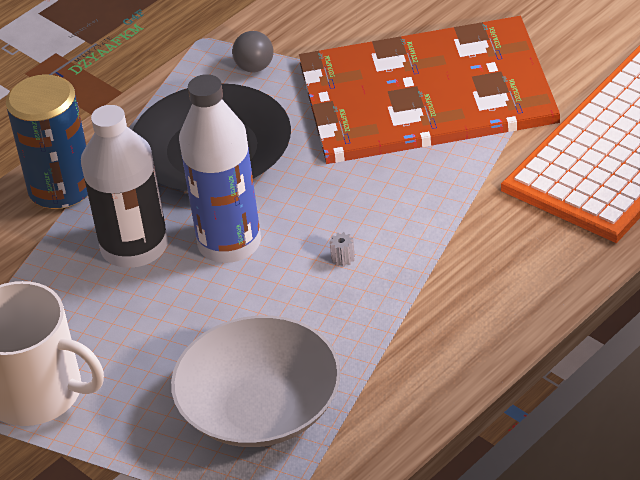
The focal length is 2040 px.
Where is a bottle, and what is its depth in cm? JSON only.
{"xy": [218, 175], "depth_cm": 184.0}
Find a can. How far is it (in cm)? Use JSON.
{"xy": [48, 140], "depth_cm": 192.3}
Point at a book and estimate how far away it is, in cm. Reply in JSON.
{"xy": [427, 89], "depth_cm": 205.4}
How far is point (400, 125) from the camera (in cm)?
201.8
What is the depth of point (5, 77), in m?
3.285
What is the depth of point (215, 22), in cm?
334.3
